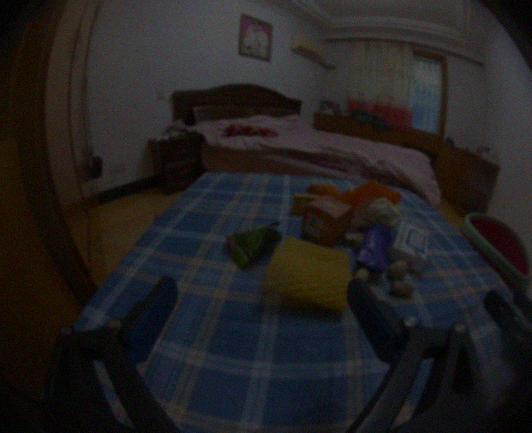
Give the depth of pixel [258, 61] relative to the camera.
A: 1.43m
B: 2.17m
B
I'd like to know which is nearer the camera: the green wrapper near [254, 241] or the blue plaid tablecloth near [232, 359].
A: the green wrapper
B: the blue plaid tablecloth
B
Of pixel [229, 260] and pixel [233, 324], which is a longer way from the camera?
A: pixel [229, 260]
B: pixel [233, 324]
A
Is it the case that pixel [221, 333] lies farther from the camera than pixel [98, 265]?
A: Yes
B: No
B
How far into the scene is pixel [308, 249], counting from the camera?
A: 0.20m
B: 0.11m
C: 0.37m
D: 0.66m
A
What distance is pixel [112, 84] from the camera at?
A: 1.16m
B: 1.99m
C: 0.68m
A
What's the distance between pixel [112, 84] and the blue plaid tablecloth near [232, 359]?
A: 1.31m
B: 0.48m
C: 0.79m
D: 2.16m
D
